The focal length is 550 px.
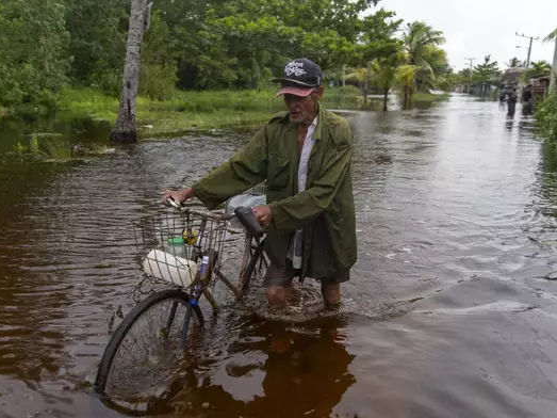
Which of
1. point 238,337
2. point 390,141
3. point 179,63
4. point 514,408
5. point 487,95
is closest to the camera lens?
point 514,408

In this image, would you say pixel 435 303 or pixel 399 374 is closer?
pixel 399 374

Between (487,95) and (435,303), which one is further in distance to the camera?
(487,95)

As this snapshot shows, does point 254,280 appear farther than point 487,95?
No

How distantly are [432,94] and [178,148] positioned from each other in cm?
6356

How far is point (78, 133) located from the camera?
695 inches

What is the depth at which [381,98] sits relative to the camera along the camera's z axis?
57.0m

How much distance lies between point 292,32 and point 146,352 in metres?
21.7

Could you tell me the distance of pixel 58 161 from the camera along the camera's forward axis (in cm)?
1237

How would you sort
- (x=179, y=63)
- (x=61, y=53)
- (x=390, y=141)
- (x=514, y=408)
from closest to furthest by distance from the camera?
(x=514, y=408) < (x=390, y=141) < (x=61, y=53) < (x=179, y=63)

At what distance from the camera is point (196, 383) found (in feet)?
12.3

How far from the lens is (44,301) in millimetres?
5001

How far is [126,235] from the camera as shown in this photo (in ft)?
23.4

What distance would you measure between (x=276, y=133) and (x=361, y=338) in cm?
186

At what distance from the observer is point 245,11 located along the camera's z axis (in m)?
27.0

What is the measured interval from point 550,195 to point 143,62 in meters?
25.2

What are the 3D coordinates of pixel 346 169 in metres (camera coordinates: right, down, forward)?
(0.48, -0.28, 3.86)

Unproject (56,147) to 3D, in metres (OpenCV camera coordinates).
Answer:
(-5.37, -1.48, 13.30)

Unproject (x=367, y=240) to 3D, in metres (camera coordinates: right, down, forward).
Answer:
(1.21, 0.42, 7.32)

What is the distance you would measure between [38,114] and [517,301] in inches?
933

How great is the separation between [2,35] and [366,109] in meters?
22.1

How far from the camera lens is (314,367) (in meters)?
4.06

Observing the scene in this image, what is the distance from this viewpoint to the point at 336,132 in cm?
387
